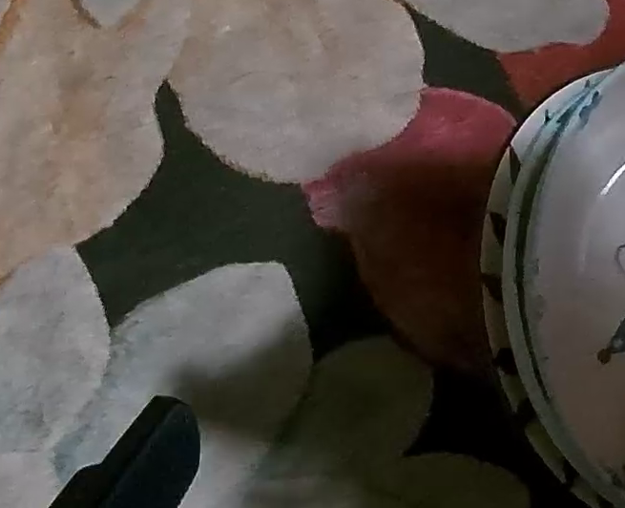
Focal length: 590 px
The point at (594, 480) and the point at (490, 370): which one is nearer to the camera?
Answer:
point at (594, 480)
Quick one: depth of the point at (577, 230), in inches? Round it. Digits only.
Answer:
7
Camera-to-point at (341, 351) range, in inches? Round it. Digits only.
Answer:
8
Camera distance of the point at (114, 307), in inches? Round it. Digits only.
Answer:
8
